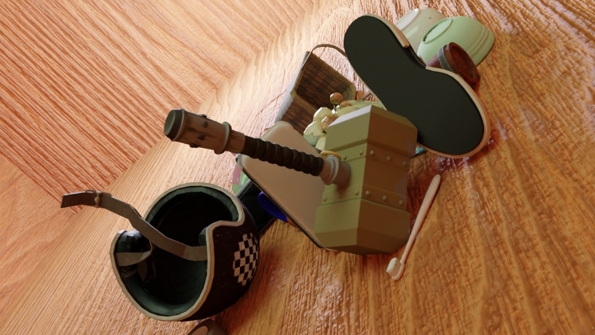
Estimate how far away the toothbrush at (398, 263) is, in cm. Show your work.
Edges: (436, 174), (391, 279)
True size across the view: about 15.0 cm
Apparent size = sqrt((436 - 391)^2 + (279 - 174)^2) = 114 px
Focal length: about 610 px
Distance = focal length * true size / apparent size = 610 * 15.0 / 114 = 80.3 cm
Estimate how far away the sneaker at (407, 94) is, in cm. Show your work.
Edges: (354, 19), (477, 152)
True size across the view: about 27.2 cm
Apparent size = sqrt((477 - 354)^2 + (152 - 19)^2) = 181 px
Distance = focal length * true size / apparent size = 610 * 27.2 / 181 = 91.7 cm
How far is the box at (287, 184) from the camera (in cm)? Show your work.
Edges: (237, 160), (323, 247)
True size across the view: about 18.5 cm
Apparent size = sqrt((323 - 237)^2 + (247 - 160)^2) = 122 px
Distance = focal length * true size / apparent size = 610 * 18.5 / 122 = 92.5 cm
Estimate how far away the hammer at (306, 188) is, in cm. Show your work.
Edges: (164, 131), (416, 131)
True size across the view: about 32.0 cm
Apparent size = 416 - 164 = 252 px
Distance = focal length * true size / apparent size = 610 * 32.0 / 252 = 77.5 cm
